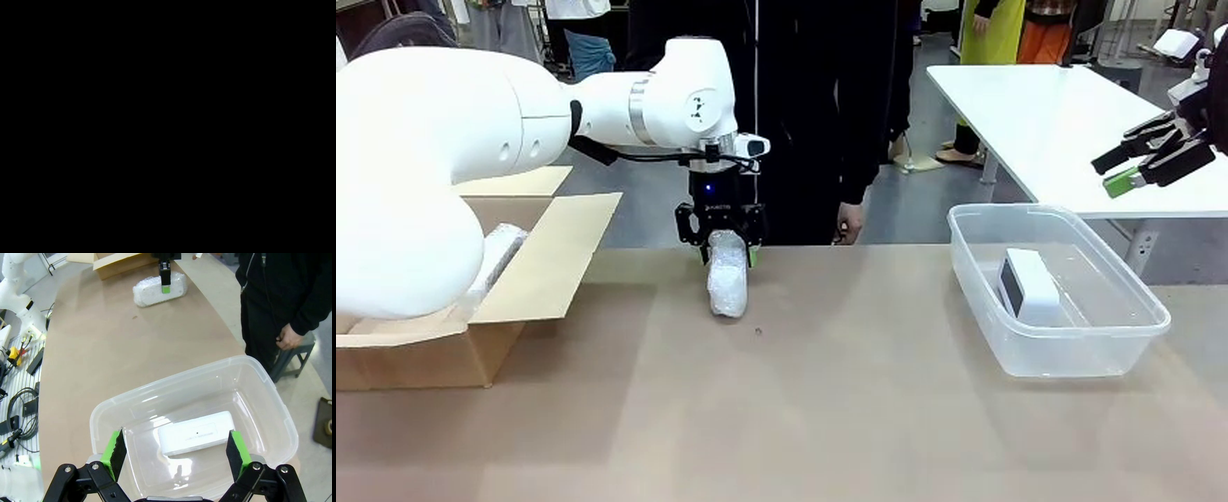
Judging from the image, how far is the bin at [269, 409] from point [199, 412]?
5.9 inches.
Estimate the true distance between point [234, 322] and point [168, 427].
63.5 inches.
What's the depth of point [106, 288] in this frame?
27.3 inches.
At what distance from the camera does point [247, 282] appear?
22.0 inches.
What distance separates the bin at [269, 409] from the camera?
12.2 inches.
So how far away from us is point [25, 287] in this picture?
118.8 inches.
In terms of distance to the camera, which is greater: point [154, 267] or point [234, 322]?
Point [234, 322].
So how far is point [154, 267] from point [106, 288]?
9.1 inches.
